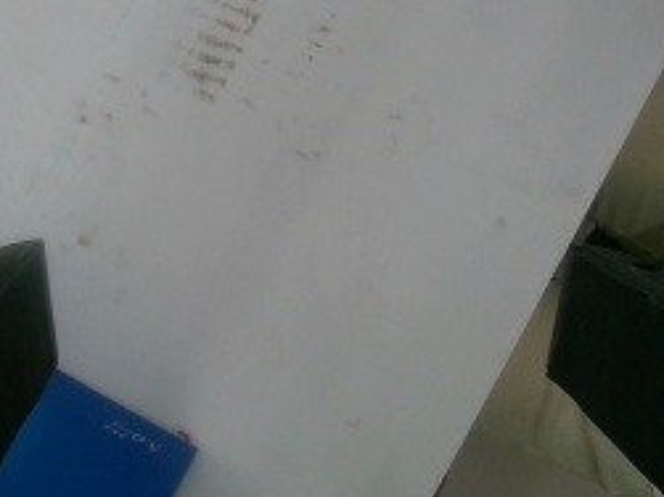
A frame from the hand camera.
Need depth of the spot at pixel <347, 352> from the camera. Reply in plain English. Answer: The spot at pixel <347, 352> appears at a camera distance of 13.6 inches.
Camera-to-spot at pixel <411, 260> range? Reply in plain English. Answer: The spot at pixel <411, 260> is at a depth of 13.6 inches.
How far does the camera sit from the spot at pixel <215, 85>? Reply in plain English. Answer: The spot at pixel <215, 85> appears at a camera distance of 13.3 inches.
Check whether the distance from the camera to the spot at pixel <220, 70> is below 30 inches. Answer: Yes.
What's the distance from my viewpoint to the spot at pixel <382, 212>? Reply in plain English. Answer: Looking through the camera, the spot at pixel <382, 212> is about 13.5 inches away.
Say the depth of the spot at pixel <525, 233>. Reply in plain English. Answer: The picture puts the spot at pixel <525, 233> at a depth of 13.7 inches.
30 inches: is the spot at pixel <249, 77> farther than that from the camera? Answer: No.
